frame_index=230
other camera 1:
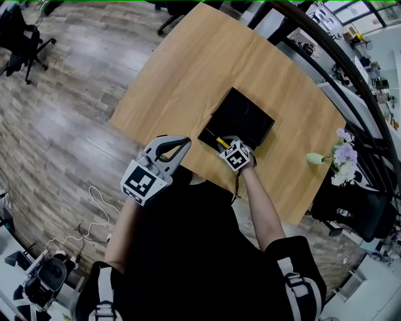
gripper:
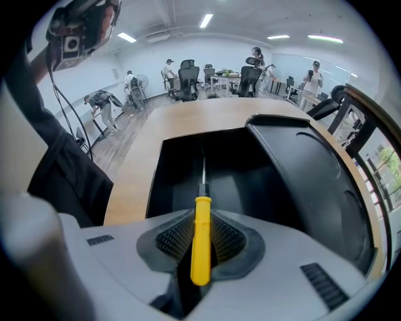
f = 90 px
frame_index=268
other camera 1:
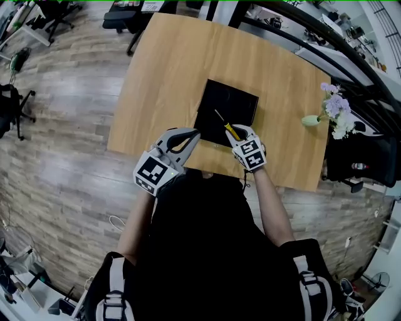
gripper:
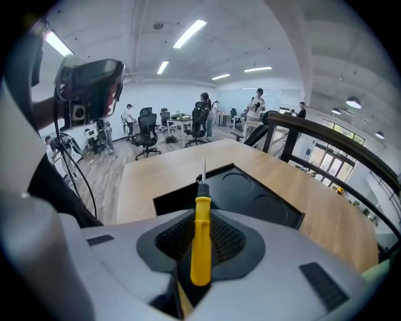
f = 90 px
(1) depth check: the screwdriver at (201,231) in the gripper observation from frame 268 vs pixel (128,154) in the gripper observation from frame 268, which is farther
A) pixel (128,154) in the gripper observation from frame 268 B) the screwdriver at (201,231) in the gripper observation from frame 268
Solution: A
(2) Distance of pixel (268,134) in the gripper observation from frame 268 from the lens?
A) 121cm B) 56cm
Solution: B
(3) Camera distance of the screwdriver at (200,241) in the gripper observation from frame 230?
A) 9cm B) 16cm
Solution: A
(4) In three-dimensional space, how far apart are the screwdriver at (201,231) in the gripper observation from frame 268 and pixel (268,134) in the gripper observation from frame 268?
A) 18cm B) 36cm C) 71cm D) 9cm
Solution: C
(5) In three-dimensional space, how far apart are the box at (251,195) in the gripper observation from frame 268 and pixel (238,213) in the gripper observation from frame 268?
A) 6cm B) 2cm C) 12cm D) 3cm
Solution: A
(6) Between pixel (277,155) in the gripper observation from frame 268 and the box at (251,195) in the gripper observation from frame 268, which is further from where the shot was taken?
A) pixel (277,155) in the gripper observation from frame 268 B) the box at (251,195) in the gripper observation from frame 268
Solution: A
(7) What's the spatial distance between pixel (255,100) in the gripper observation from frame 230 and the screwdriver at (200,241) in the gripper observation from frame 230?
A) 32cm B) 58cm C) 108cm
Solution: B
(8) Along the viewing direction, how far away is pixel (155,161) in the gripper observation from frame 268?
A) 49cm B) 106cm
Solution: A
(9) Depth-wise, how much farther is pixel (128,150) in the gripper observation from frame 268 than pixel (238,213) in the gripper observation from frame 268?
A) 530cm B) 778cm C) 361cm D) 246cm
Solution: D
